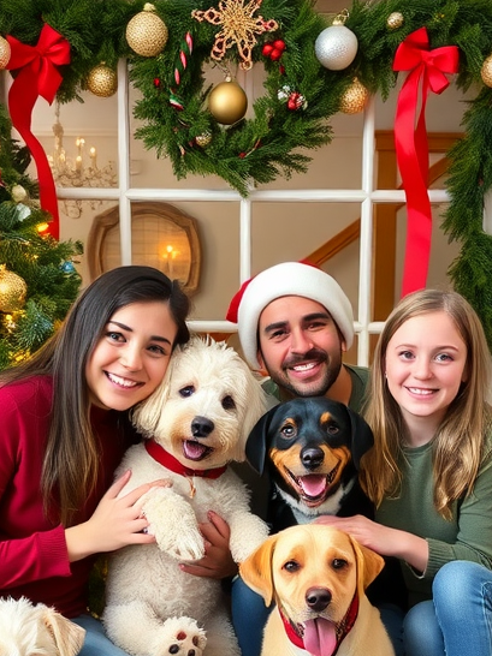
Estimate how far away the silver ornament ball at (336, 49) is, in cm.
273.4
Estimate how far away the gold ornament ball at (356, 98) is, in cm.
286.3
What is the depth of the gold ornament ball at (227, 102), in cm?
280.1
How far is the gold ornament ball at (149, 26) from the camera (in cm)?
274.2
